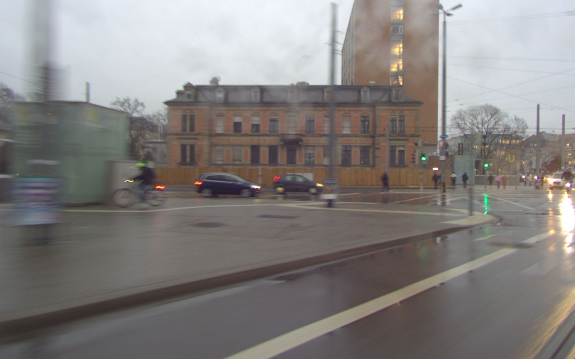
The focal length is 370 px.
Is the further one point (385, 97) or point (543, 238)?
point (385, 97)

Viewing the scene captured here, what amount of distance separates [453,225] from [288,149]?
42294mm

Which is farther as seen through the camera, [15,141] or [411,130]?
[411,130]

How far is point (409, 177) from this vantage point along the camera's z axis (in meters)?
45.5

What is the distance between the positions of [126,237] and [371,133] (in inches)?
1829

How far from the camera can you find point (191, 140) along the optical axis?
5220 cm

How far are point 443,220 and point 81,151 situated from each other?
45.9ft

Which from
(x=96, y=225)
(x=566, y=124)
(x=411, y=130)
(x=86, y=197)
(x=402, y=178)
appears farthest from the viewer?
(x=566, y=124)

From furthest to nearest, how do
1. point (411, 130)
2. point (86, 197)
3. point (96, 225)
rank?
point (411, 130) → point (86, 197) → point (96, 225)

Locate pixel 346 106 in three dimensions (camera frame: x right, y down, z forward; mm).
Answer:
(8393, -9948, 51232)

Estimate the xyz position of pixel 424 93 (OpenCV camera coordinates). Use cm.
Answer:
(2936, -1763, 7723)

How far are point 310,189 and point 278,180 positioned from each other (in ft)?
8.54

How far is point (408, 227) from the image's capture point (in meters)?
10.0

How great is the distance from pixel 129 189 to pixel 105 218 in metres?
3.71

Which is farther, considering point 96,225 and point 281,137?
point 281,137

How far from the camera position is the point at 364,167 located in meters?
45.4

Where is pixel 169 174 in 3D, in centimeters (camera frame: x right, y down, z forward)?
(-1494, -61, 4701)

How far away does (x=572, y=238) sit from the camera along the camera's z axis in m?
8.63

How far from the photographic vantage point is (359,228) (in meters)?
9.65

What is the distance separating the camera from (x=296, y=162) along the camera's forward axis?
51964 millimetres

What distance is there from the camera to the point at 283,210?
13.8m

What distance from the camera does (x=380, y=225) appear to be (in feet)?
33.8

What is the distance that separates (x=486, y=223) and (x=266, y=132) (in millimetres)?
42051
